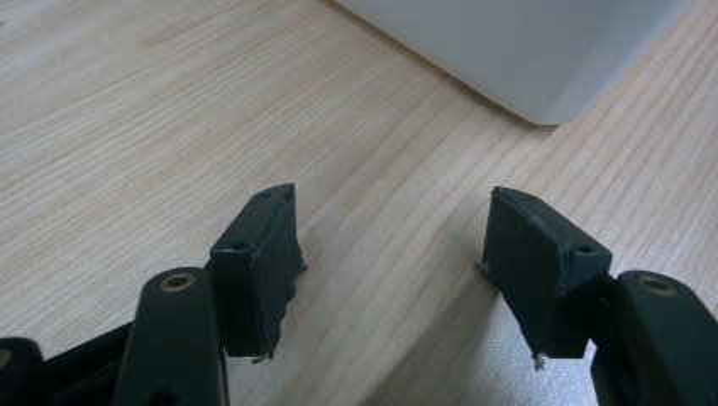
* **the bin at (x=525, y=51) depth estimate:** 10.7 centimeters
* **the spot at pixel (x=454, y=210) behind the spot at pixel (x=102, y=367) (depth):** 5.4 centimeters
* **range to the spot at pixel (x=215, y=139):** 12.7 centimeters
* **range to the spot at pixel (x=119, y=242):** 10.9 centimeters
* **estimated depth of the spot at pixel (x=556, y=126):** 13.2 centimeters
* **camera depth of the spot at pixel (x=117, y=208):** 11.4 centimeters
